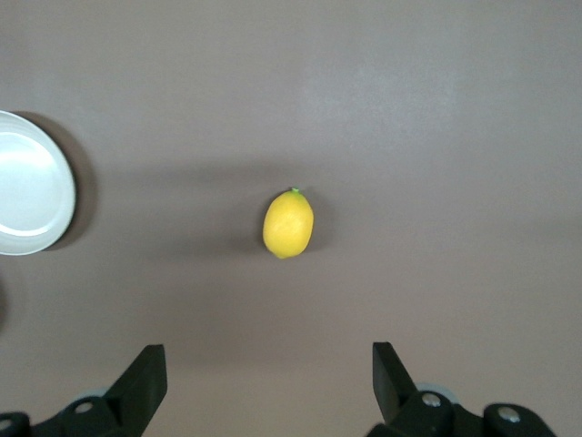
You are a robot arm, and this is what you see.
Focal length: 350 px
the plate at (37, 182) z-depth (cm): 49.1
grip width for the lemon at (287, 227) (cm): 5.9
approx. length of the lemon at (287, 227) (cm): 8.9
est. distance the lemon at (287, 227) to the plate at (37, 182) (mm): 364
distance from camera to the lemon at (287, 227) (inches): 16.8
